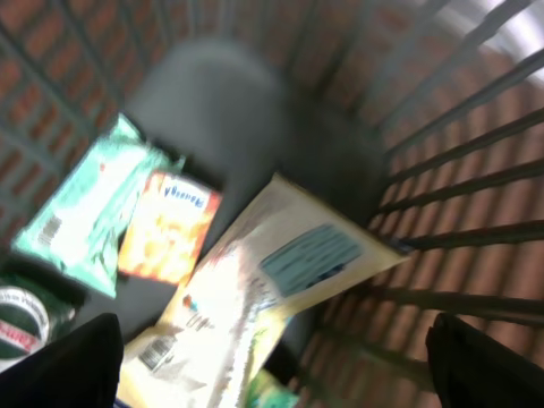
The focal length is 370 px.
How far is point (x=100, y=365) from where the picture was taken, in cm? 8.7 cm.
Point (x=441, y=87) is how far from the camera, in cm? 25.7 cm.
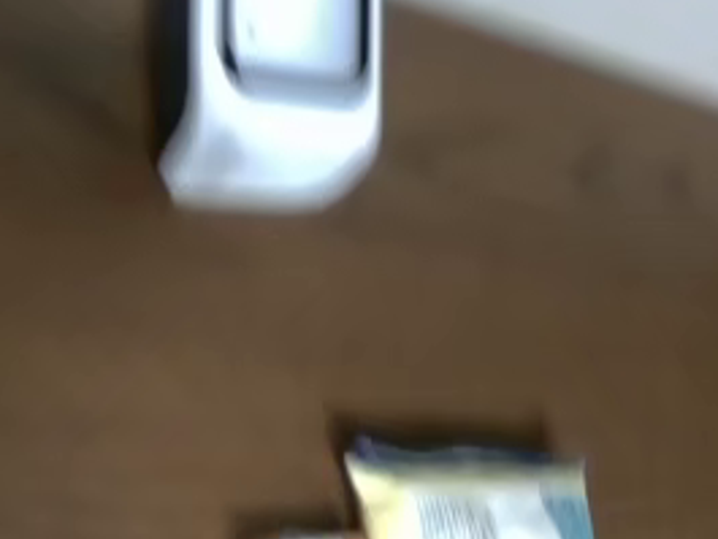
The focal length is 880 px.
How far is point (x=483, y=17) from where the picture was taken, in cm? 53.1 cm.
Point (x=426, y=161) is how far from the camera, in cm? 49.1 cm.
